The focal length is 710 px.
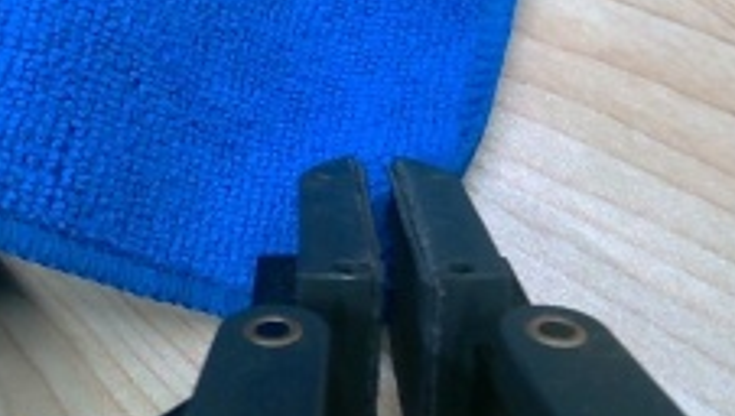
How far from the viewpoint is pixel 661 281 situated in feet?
0.371

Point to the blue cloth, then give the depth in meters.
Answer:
(82,11), 0.101 meters

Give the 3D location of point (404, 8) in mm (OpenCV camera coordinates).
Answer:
(6, -35, 123)

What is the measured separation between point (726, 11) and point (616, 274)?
0.055 m

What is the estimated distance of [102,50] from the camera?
0.102 metres

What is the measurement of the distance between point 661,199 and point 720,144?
15 mm

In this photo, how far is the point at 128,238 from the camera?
0.336 ft

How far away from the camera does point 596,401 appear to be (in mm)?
61

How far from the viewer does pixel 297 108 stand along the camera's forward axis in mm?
98

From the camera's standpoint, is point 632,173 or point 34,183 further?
point 632,173

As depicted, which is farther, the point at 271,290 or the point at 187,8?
the point at 187,8

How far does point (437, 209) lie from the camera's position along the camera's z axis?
0.086 metres

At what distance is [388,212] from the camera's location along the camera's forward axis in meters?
0.095

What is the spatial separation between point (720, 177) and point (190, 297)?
86 millimetres

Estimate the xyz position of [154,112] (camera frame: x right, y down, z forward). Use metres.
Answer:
(-0.033, -0.015, 0.106)

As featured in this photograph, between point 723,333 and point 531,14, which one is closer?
point 723,333

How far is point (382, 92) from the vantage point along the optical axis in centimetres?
10.3

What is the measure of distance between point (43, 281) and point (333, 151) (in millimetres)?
57
